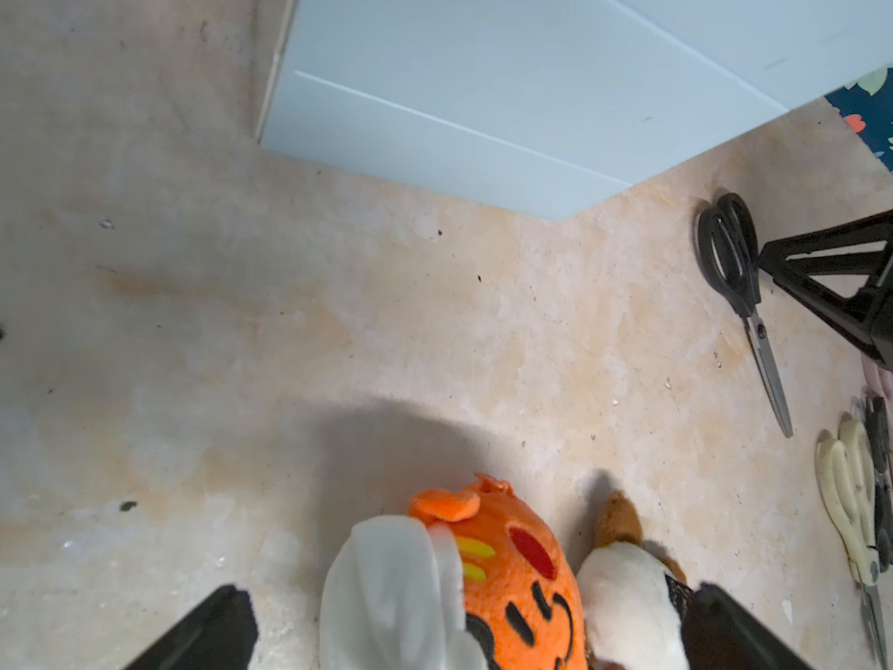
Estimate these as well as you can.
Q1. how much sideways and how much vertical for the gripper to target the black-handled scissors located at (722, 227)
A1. Right by 16 cm; up by 2 cm

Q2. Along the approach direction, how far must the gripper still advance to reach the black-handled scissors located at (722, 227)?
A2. Approximately 23 cm

